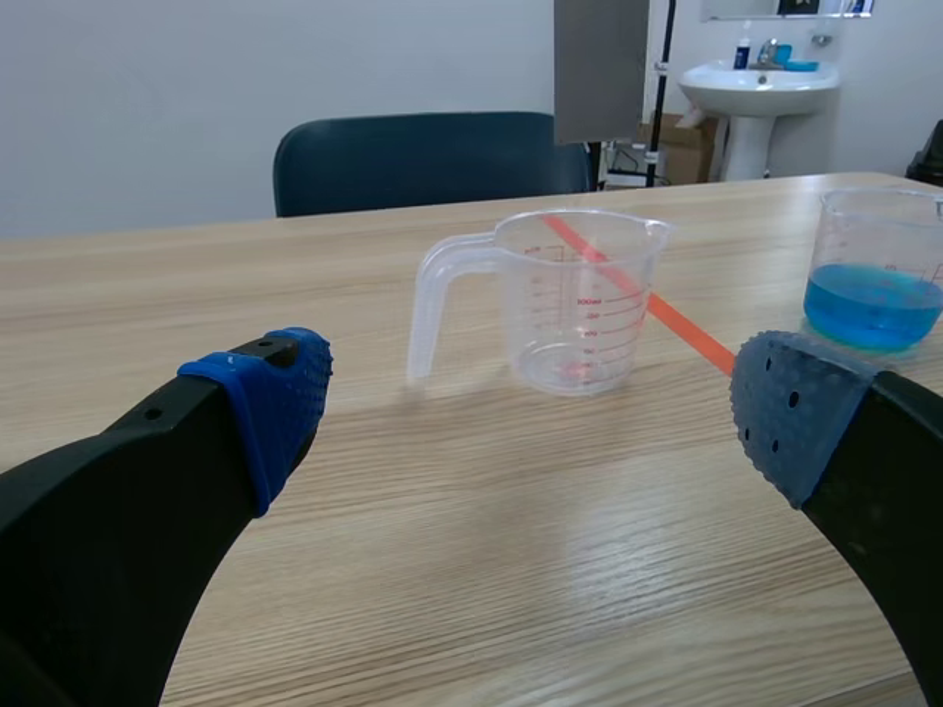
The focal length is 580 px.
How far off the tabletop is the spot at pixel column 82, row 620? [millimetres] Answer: Roughly 136 millimetres.
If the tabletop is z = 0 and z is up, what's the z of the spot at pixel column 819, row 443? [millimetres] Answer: Roughly 134 millimetres.
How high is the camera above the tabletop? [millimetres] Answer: Roughly 194 millimetres.
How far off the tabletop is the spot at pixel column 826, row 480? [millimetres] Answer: Roughly 129 millimetres.
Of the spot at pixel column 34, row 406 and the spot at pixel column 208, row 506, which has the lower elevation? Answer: The spot at pixel column 34, row 406.
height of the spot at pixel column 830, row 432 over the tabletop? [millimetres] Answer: Roughly 137 millimetres.
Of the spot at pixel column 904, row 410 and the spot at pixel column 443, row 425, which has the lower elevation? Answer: The spot at pixel column 443, row 425.
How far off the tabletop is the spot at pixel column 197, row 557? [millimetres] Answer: Roughly 125 millimetres.
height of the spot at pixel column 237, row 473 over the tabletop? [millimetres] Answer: Roughly 129 millimetres.
